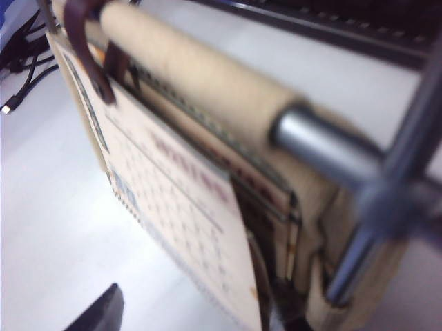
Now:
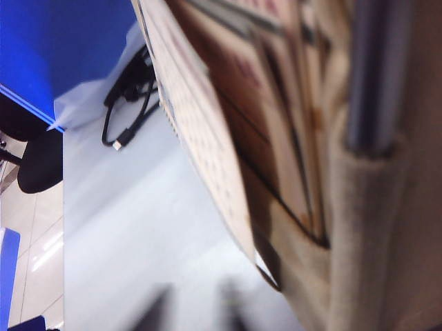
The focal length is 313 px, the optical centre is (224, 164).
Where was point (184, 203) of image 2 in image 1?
[72, 145]
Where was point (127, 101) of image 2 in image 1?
[11, 72]
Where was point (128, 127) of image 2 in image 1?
[15, 94]
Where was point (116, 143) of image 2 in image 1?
[5, 107]
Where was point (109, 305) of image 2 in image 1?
[16, 221]
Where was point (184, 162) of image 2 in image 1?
[70, 117]
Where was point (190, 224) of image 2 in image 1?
[78, 157]
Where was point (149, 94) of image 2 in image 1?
[34, 66]
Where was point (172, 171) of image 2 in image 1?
[60, 125]
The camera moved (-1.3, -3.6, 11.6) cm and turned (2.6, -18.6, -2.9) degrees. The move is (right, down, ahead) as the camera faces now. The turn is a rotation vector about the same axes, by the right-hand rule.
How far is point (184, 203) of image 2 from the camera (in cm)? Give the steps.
Match in image 1: (72, 145)
Lens distortion: small
Corrected for the turn = (72, 145) rotated by (-2.6, 18.6, 2.9) degrees = (185, 156)
Parallax in y = 156 - 203 = -47 px
Pixels from centre = 156 - 164 = -8 px
Depth = (focal length * move down - pixels from centre * move ahead) / parallax = (313 * (-3.6) - (-8) * 11.6) / (-47) = (-1126.8 - (-92.8)) / (-47) = -1034 / (-47) = 22.0 cm
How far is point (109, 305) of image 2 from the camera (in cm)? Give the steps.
Match in image 1: (16, 221)
Lens distortion: small
Corrected for the turn = (16, 221) rotated by (-2.6, 18.6, 2.9) degrees = (137, 220)
Parallax in y = 220 - 305 = -85 px
Pixels from centre = 220 - 164 = 56 px
Depth = (focal length * move down - pixels from centre * move ahead) / parallax = (313 * (-3.6) - 56 * 11.6) / (-85) = (-1126.8 - 649.6) / (-85) = -1776.4 / (-85) = 20.9 cm
